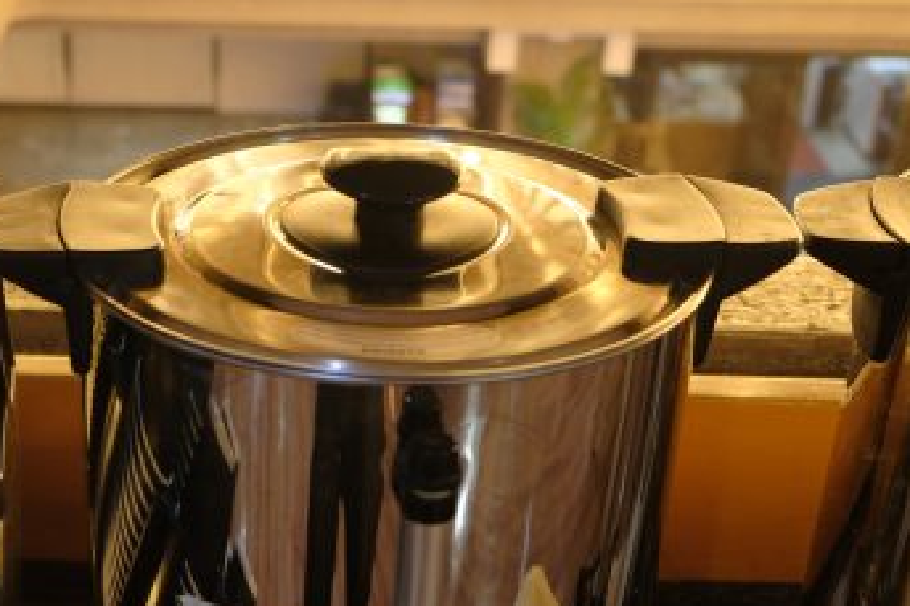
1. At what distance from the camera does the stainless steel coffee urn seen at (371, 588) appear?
About 36.8 in.
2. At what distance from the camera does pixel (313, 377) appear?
About 34.9 in.
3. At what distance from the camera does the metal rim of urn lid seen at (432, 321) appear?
About 35.8 in.
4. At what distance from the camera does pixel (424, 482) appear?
About 34.6 in.
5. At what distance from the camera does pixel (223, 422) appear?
About 36.3 in.
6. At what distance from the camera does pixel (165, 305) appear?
About 36.5 in.
